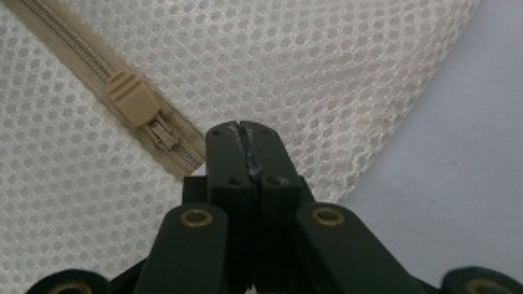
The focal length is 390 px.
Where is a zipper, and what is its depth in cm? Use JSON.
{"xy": [155, 123], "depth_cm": 10.6}
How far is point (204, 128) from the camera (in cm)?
10.6
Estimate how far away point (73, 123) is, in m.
0.109
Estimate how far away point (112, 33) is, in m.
0.120
